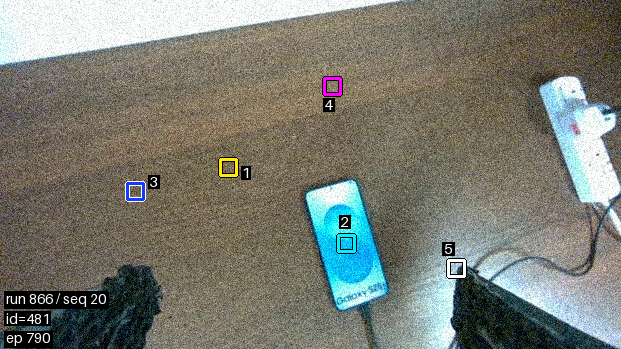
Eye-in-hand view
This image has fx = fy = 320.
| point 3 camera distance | 38 cm |
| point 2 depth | 41 cm |
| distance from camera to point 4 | 45 cm |
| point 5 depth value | 45 cm |
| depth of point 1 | 40 cm |
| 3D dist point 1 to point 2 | 18 cm |
